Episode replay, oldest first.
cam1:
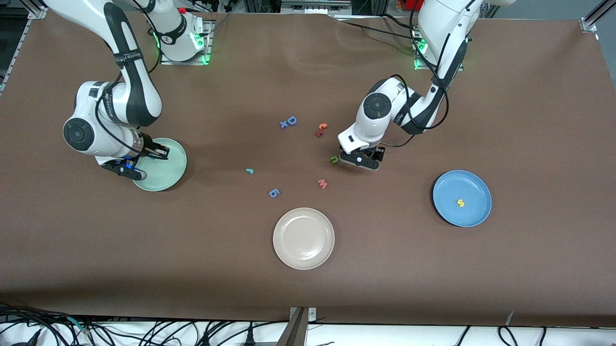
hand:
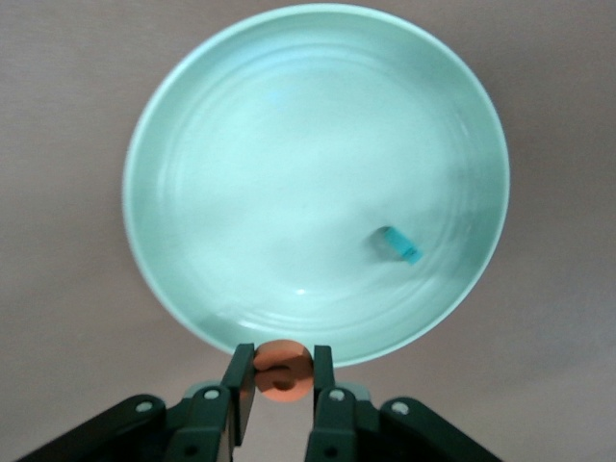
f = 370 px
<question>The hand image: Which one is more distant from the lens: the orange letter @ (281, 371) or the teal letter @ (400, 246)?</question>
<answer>the teal letter</answer>
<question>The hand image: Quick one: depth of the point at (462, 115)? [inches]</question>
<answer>7.4 inches</answer>
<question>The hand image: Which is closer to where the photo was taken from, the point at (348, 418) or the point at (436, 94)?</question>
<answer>the point at (348, 418)</answer>
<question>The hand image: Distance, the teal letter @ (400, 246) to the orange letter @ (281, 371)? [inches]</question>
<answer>4.1 inches</answer>
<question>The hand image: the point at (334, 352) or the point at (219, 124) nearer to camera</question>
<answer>the point at (219, 124)</answer>
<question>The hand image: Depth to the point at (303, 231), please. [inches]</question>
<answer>8.7 inches</answer>
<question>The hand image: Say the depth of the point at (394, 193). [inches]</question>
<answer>8.5 inches</answer>
